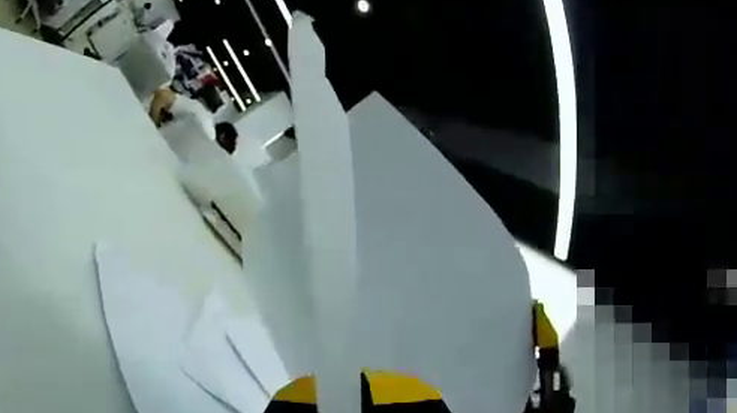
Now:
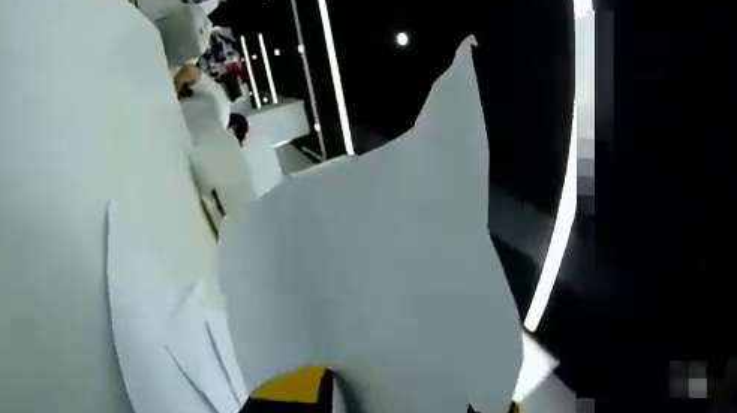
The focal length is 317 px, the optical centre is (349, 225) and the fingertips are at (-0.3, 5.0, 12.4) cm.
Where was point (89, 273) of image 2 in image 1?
[86, 315]
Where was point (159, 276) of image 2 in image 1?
[164, 300]
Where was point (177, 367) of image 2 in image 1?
[198, 386]
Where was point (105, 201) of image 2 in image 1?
[91, 245]
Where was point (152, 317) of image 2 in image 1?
[161, 342]
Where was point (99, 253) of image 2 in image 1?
[94, 295]
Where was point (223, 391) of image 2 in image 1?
[254, 397]
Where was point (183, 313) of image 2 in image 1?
[197, 330]
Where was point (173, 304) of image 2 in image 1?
[184, 324]
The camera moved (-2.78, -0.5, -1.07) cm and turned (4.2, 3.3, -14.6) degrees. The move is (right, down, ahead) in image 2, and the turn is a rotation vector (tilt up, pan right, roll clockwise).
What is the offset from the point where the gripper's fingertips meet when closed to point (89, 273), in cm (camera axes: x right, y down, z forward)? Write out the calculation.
Same point in image 1: (86, 315)
Lens distortion: too large to triangulate
Depth by eye ≈ 13.5 cm
Right of the camera ≈ -15.0 cm
Down from the camera ≈ 2.8 cm
From the fingertips = (right, down, depth) - fingertips = (-15.0, 2.8, 13.5) - (-0.3, 5.0, 12.4) = (-14.7, -2.2, 1.1) cm
Between the fingers? no
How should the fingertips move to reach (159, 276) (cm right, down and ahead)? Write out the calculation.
Same point in image 1: (164, 300)
Lens distortion: too large to triangulate
Depth by eye ≈ 25.7 cm
Right of the camera ≈ -17.9 cm
Down from the camera ≈ 4.8 cm
From the fingertips = (right, down, depth) - fingertips = (-17.9, 4.8, 25.7) - (-0.3, 5.0, 12.4) = (-17.6, -0.2, 13.3) cm
Between the fingers? no
